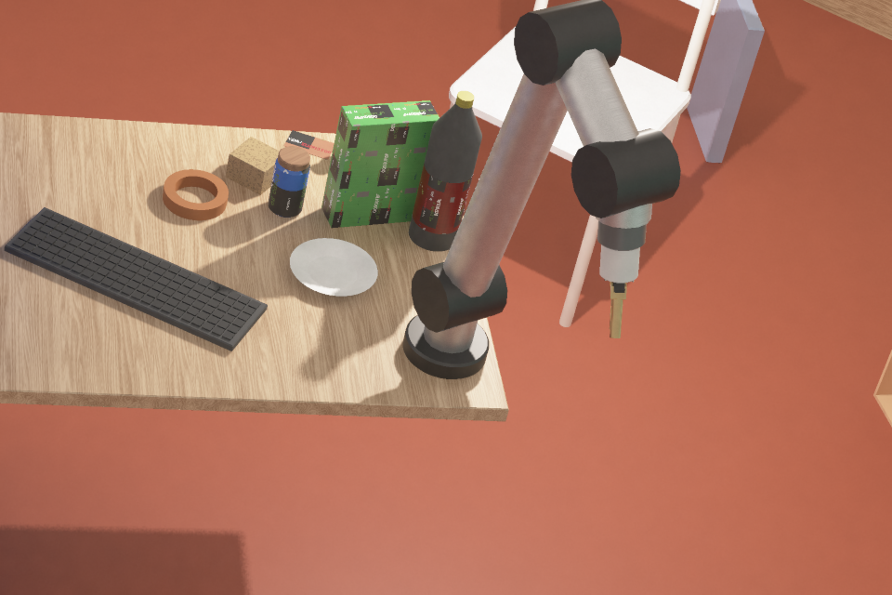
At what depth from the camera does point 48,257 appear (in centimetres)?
416.2

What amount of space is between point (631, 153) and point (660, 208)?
247.6 cm

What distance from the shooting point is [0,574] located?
4.767 m

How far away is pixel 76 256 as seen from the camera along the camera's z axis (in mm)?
4179

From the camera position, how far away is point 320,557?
4.959 meters

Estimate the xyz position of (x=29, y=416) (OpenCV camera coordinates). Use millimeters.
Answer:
(-858, 244, 5108)

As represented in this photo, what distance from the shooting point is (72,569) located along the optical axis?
481.1 centimetres

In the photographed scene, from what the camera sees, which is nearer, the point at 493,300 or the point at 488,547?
the point at 493,300

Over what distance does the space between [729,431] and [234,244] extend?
158.8 cm

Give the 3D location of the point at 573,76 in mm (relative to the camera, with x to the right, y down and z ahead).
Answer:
(188, -324, 3643)

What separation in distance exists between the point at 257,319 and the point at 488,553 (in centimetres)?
109.3

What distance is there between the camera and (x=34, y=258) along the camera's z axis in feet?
13.648

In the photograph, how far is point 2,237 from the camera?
420.6 centimetres

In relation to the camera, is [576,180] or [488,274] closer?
[576,180]

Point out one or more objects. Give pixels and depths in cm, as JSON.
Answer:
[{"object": "keyboard", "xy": [137, 278], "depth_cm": 416.5}, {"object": "card", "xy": [310, 144], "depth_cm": 456.6}]

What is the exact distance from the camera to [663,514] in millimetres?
5241

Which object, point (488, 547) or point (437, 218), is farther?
point (488, 547)

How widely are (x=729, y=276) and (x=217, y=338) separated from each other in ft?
6.896
